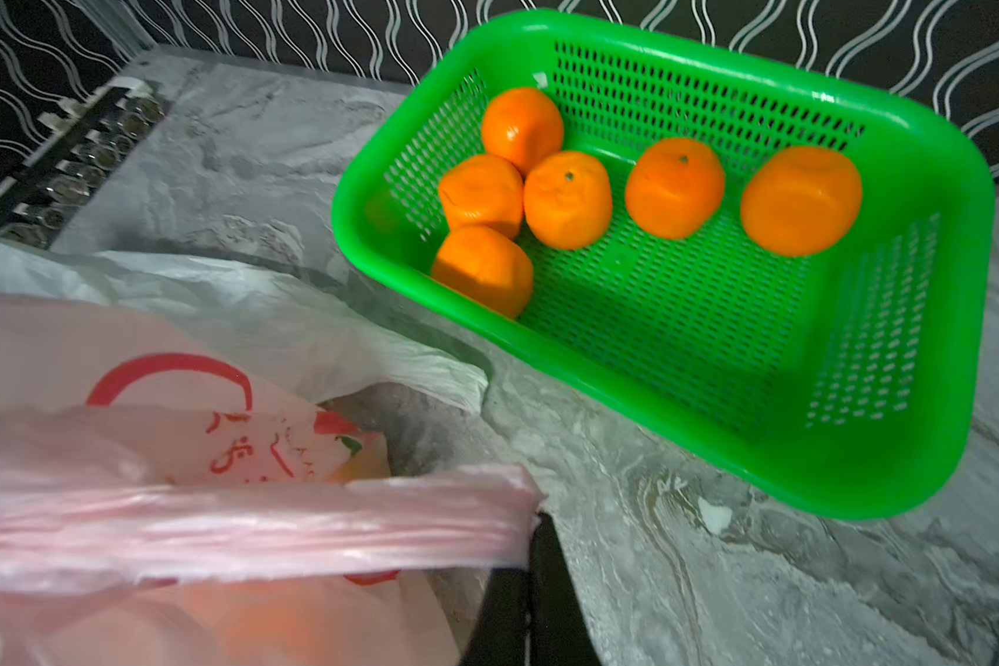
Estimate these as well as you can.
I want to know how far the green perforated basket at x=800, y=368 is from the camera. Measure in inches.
About 11.4 in.
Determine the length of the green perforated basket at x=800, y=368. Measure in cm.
It's about 38.5 cm long.
